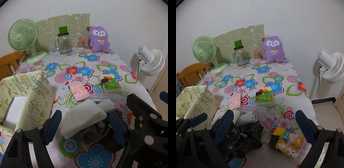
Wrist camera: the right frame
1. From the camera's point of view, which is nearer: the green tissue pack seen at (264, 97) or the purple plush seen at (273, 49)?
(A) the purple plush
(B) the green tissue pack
B
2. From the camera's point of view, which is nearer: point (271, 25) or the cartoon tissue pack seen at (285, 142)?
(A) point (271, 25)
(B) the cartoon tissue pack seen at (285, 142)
B
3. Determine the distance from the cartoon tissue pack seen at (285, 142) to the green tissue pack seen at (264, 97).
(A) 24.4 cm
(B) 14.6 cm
B
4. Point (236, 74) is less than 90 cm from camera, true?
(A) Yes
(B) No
A
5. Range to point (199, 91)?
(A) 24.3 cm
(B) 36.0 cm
A
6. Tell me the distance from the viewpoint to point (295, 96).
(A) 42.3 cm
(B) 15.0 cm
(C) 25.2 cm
C
